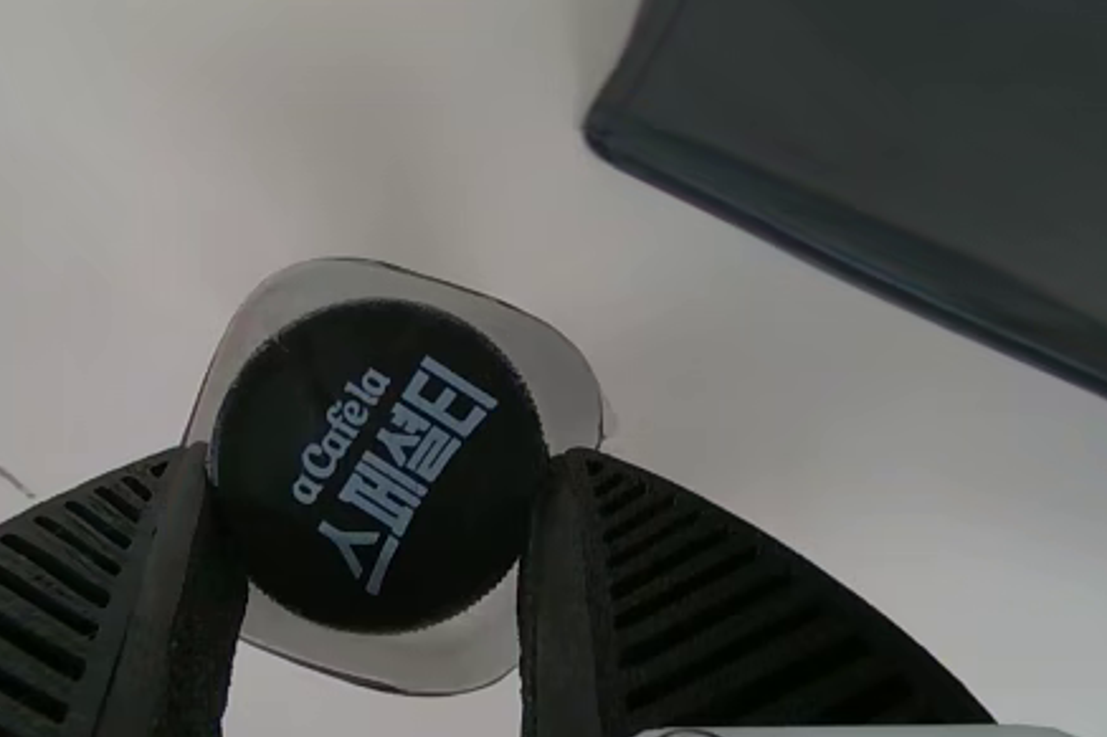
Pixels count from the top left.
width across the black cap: 36mm
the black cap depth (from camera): 109mm
